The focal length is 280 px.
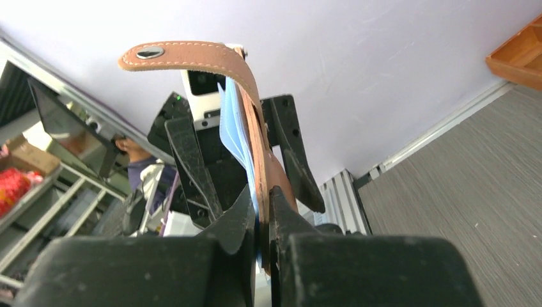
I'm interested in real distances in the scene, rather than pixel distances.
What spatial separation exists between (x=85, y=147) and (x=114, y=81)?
0.562 ft

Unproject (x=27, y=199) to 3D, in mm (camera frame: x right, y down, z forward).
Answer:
(-2837, 498, 3225)

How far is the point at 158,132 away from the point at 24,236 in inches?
153.97

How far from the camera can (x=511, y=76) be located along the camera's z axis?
51.7 centimetres

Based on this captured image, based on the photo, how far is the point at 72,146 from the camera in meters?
0.709

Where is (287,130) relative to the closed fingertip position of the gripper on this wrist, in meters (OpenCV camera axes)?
(0.022, -0.042, 0.108)

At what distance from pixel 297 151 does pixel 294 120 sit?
0.108ft

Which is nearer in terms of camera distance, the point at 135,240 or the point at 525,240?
the point at 135,240

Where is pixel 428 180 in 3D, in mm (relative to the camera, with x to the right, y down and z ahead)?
(319, 46, 545)

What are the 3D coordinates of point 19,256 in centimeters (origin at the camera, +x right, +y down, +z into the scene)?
(-271.4, 108.4, 299.4)

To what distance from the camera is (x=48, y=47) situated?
60.3cm

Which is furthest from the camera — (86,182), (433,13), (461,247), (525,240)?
(86,182)

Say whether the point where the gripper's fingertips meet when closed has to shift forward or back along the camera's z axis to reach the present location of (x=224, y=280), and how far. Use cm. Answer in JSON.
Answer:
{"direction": "back", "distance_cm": 10.5}

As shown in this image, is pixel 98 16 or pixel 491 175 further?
pixel 98 16

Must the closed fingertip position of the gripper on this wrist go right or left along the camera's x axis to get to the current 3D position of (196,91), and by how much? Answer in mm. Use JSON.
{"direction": "left", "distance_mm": 64}

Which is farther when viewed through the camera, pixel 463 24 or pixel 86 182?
pixel 86 182

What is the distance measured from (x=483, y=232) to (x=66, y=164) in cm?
451.9

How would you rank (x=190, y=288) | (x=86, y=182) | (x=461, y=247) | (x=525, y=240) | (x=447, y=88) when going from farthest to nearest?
(x=86, y=182)
(x=447, y=88)
(x=461, y=247)
(x=525, y=240)
(x=190, y=288)

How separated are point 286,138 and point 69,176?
4.533 m

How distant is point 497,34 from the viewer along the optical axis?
555mm

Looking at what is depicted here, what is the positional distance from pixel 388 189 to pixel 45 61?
82.5 centimetres

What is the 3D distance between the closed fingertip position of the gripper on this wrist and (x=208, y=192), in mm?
82

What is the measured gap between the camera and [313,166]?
769 millimetres

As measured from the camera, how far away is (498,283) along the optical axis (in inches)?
14.45

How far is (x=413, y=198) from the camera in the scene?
545 mm

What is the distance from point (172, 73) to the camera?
627mm

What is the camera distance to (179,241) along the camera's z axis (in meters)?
0.035
